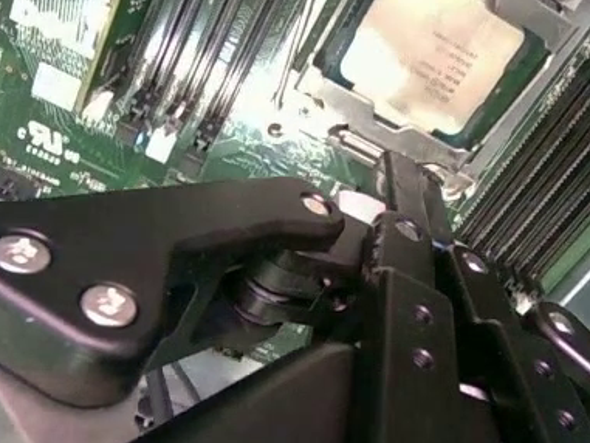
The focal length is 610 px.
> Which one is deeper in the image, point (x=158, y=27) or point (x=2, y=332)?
Point (x=158, y=27)
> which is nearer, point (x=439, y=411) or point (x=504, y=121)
Point (x=439, y=411)
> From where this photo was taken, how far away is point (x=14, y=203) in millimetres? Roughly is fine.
79 mm
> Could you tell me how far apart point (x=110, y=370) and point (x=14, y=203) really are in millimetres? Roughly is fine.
26 mm
